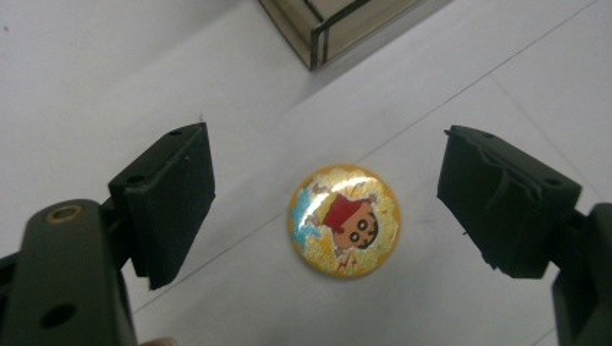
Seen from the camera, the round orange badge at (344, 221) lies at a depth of 122 millimetres.
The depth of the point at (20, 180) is 133 millimetres.
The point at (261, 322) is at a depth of 119 millimetres.
